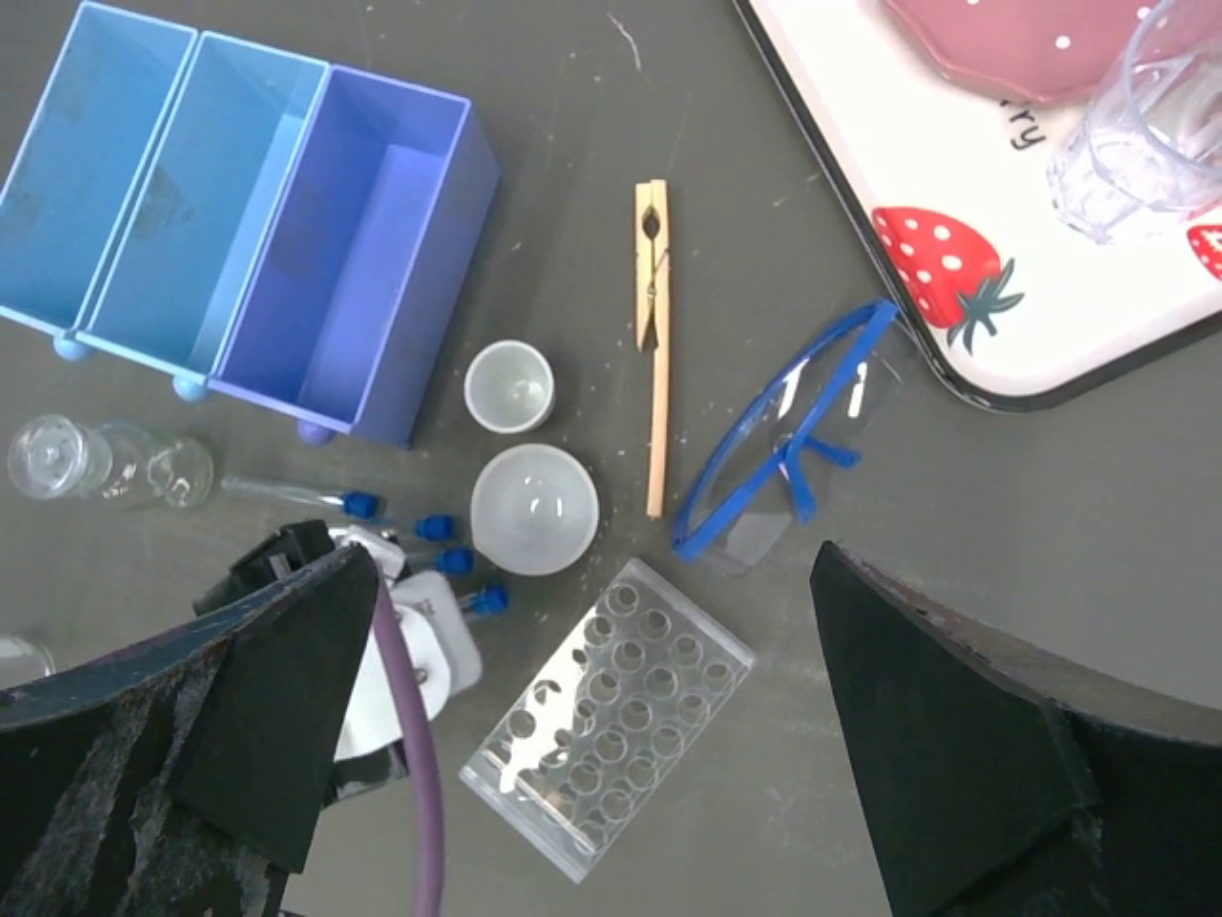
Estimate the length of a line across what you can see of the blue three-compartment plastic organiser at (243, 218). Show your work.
Real size ≈ 18.0 cm
Edges: (180, 393), (293, 54)
Size in pixels = sqrt((293 - 180)^2 + (393 - 54)^2) = 357 px
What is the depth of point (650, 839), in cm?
37.4
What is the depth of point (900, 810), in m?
0.108
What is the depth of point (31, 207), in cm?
38.9
